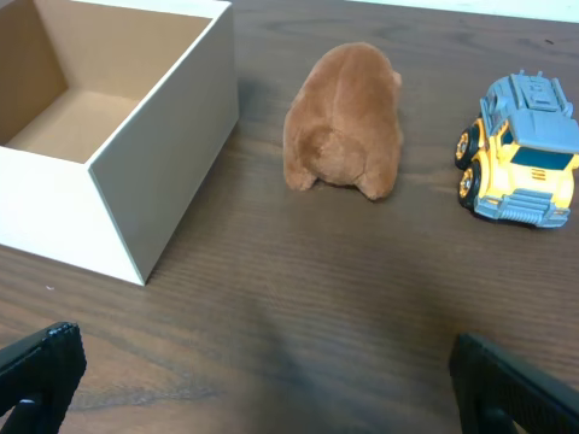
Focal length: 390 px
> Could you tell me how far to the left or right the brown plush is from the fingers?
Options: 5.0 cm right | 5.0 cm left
5.0 cm right
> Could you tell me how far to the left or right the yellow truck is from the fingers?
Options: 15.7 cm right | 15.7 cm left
15.7 cm right
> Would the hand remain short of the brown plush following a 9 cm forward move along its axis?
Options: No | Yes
Yes
